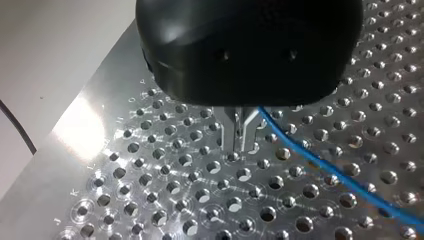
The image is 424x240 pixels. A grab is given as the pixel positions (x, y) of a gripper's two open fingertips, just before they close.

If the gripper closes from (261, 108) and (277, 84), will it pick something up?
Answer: No

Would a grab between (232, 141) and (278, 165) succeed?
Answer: No

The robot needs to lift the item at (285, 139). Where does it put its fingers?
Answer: [[234, 120], [306, 145]]

